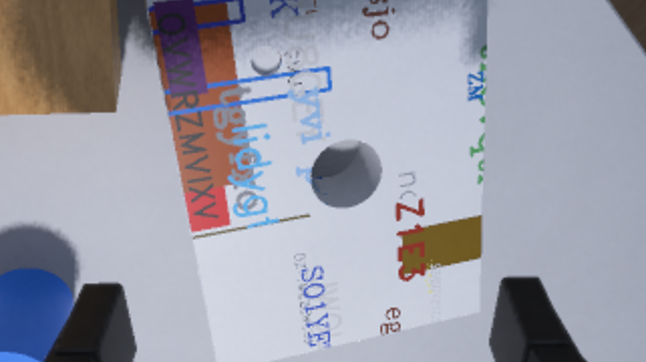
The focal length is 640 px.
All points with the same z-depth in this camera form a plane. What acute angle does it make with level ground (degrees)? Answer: Approx. 28 deg.
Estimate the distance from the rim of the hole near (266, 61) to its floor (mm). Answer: Approx. 3 millimetres.
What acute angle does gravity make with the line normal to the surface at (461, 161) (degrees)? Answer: Approx. 0 deg.
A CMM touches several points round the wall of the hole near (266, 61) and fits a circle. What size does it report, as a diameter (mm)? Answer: Approx. 10 millimetres.
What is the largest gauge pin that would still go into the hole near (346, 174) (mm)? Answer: Approx. 28 millimetres.
